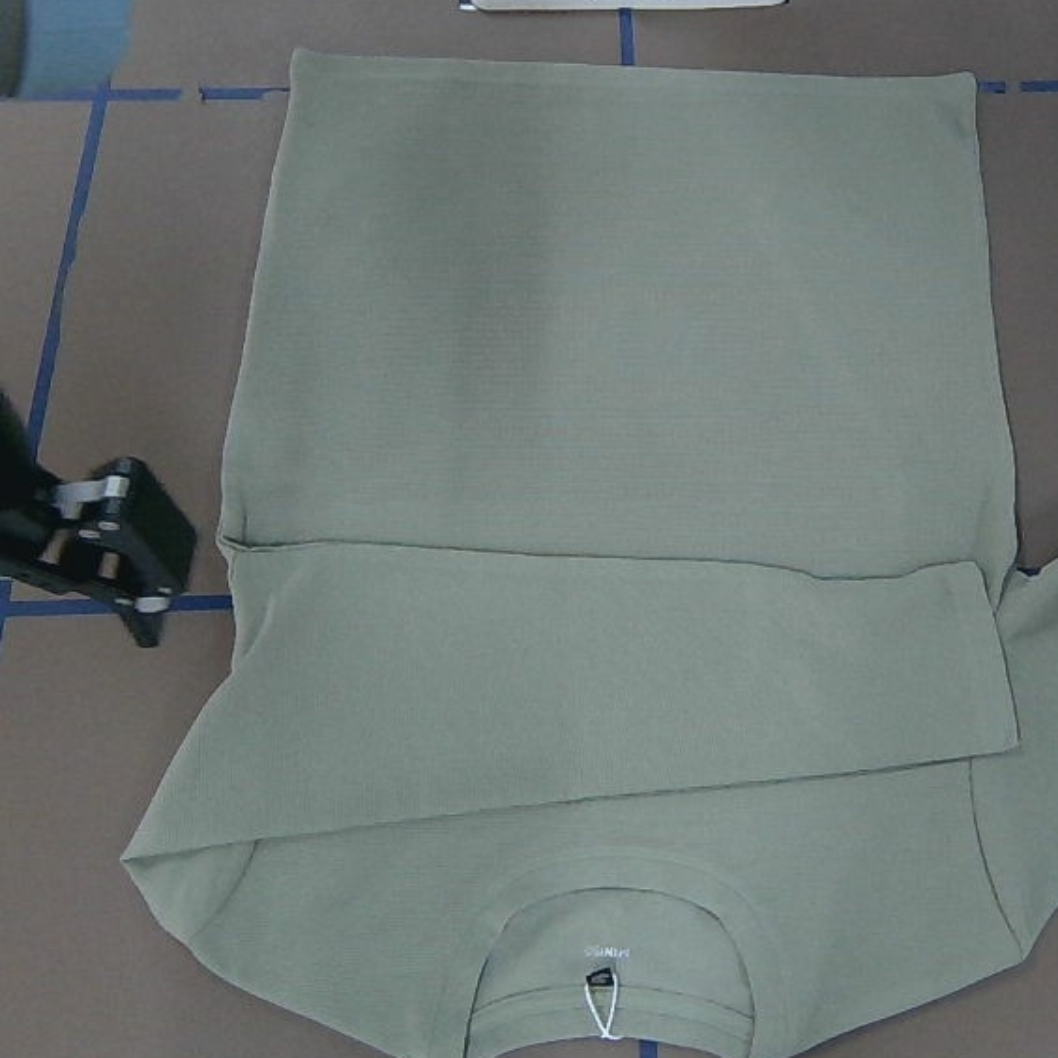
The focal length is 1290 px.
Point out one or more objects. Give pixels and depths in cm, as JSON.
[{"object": "green long-sleeve shirt", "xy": [645, 663], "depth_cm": 80.8}]
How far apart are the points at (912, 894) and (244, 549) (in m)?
0.462
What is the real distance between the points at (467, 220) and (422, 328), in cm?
9.2
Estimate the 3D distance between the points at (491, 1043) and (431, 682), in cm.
20.8
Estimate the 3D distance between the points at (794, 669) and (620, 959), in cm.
19.7
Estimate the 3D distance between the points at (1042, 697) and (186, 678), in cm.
53.2
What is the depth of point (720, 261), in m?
0.937
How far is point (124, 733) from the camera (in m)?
0.782
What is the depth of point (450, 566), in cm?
82.5
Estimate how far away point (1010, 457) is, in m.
0.878
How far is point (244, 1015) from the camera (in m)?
0.723
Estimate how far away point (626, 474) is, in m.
0.862
